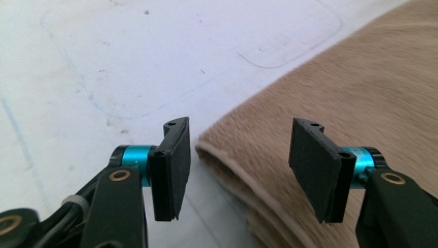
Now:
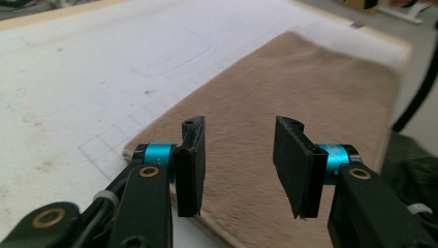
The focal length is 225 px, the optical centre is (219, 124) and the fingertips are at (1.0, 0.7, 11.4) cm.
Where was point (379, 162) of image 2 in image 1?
out of view
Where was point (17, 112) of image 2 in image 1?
[100, 107]
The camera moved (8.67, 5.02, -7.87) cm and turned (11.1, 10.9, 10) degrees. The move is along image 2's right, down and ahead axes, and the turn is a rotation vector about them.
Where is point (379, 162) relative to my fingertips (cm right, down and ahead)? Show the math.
Same point in image 1: out of view, so can't triangulate
Depth by eye: about 25.4 cm
Right of the camera: about 18.3 cm
Down from the camera: about 4.4 cm
Offset = (right, down, depth) - fingertips = (18.3, 4.4, 25.4) - (1.0, 0.7, 11.4) = (17.3, 3.7, 14.0) cm
Between the fingers? no
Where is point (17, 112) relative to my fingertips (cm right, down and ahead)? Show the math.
Same point in image 1: (100, 107)
Lens distortion: small
Corrected for the turn = (100, 107) rotated by (-11.1, -10.9, -10) degrees = (39, 180)
Disparity in y = 180 - 112 = 68 px
Pixels from centre = 180 - 124 = 56 px
Depth = (focal length * move down - pixels from centre * move ahead) / disparity = (225 * 5.02 - 56 * (-7.87)) / 68 = (1129.5 - (-440.72)) / 68 = 1570.22 / 68 = 23.1 cm
Right of the camera: about -21.0 cm
Down from the camera: about -1.2 cm
Offset = (right, down, depth) - fingertips = (-21.0, -1.2, 23.1) - (1.0, 0.7, 11.4) = (-22.0, -1.9, 11.7) cm
Between the fingers? no
